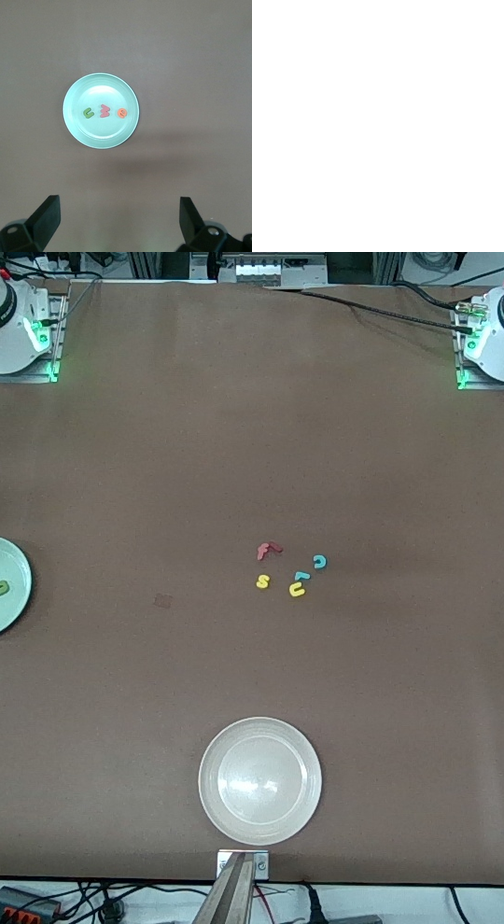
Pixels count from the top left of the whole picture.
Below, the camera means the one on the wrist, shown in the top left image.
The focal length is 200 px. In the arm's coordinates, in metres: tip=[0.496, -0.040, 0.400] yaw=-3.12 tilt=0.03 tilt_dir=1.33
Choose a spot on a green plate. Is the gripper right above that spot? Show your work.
Green plate: pixel (98, 139)
Going straight down, the gripper lands at: (130, 129)
Gap right in the image ≈ -0.090 m
Gap up in the image ≈ -0.030 m
Image right, in the arm's axes = (cos(yaw), sin(yaw)) = (cos(-3.12), sin(-3.12)) = (-1.000, -0.022)
Image up, in the arm's axes = (-sin(yaw), cos(yaw)) = (0.022, -1.000)
Move = gap right × image right + gap up × image up = -0.090 × (-1.000, -0.022) + (-0.030) × (0.022, -1.000) = (0.089, 0.032) m
Goal = tip + move = (0.496, -0.040) + (0.089, 0.032) = (0.585, -0.008) m
Distance to move = √(0.089² + 0.032²) = 0.095 m
Lined up (within 0.02 m)? 0.095 ≥ 0.02, so no
